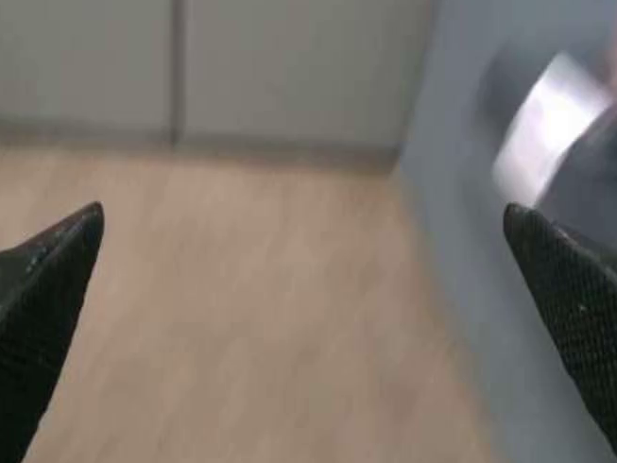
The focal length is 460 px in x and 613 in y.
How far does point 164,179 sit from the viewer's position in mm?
739

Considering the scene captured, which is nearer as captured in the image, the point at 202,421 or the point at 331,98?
the point at 202,421

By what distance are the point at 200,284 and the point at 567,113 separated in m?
0.440

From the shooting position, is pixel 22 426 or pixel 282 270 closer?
pixel 22 426

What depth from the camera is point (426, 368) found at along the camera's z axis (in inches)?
23.43

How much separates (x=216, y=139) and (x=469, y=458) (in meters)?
0.523

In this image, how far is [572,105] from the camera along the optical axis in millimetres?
432

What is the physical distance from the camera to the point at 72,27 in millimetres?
651

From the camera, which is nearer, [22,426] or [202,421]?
[22,426]

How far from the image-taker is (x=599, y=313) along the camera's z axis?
0.095 m

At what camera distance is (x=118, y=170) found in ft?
2.400

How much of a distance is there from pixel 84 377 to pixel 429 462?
0.385 meters

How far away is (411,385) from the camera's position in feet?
1.885

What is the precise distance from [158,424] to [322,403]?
0.601ft

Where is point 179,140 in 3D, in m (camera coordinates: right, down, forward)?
(-0.227, -0.119, 0.777)

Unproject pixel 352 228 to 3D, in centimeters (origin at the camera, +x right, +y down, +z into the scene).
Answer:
(6.7, -0.5, 74.2)

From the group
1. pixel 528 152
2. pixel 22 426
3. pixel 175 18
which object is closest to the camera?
pixel 22 426

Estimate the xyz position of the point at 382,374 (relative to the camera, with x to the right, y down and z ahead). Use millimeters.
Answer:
(87, 130, 576)

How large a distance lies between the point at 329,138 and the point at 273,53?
161mm

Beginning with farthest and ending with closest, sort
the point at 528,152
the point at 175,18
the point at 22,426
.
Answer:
the point at 175,18 > the point at 528,152 > the point at 22,426

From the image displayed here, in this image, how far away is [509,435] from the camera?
0.547 meters

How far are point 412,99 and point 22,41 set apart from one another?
62.2cm

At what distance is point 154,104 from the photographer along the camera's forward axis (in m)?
0.735
